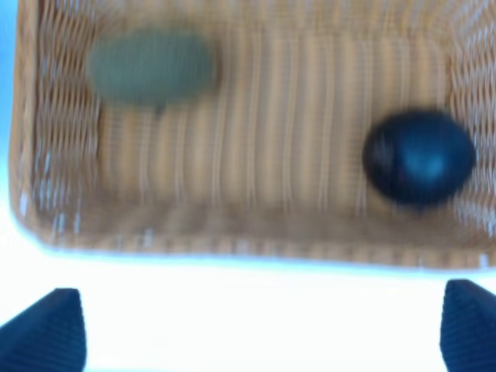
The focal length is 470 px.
How far is the dark fruit @ (419, 154) beyond where the jaws currently end, along the gripper axis? Give it in inches. Answer: Roughly 6.4 in.
How far should you strafe to line up with the dark fruit @ (419, 154)? Give it in inches. Answer: Right 3.8 in.
